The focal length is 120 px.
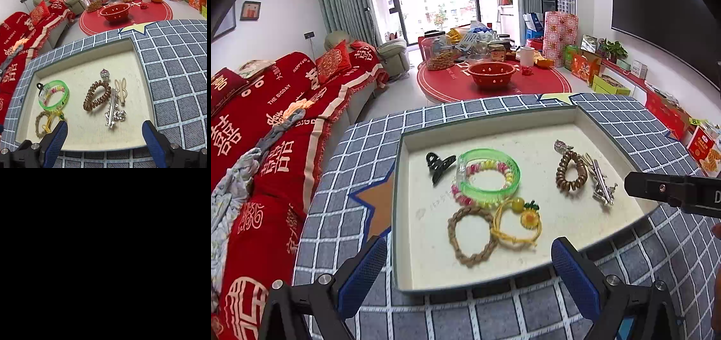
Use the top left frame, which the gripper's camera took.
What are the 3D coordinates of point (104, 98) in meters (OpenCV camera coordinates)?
(0.002, 0.025, 0.195)

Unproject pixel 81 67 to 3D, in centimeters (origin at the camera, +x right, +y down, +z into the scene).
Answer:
(-5.3, -4.0, 28.1)

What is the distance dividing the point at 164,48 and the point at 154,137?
21.9cm

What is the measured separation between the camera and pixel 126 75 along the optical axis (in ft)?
0.732

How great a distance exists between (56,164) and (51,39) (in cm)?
149.5

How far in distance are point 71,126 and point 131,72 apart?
0.499ft

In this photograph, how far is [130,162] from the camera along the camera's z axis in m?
0.136

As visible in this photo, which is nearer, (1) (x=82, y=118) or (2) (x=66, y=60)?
(1) (x=82, y=118)

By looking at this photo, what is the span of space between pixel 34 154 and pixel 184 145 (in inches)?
6.92

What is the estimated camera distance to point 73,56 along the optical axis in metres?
0.274

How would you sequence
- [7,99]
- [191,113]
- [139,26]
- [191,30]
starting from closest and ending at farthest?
[191,113] → [191,30] → [139,26] → [7,99]

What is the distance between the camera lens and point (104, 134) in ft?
0.564

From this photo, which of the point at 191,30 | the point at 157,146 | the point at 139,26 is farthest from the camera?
the point at 139,26

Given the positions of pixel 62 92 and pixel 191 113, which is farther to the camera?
pixel 62 92

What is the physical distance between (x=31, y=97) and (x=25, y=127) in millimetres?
87

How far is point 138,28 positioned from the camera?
306 millimetres

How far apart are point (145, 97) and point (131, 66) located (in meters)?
0.076

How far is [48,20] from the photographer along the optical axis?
1373mm

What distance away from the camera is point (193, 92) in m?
0.155

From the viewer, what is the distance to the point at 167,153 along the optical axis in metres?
0.059

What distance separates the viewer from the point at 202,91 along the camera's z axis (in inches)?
5.86

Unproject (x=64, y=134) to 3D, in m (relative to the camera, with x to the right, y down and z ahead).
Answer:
(-0.038, 0.048, 0.101)

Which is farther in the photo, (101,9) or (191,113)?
(101,9)
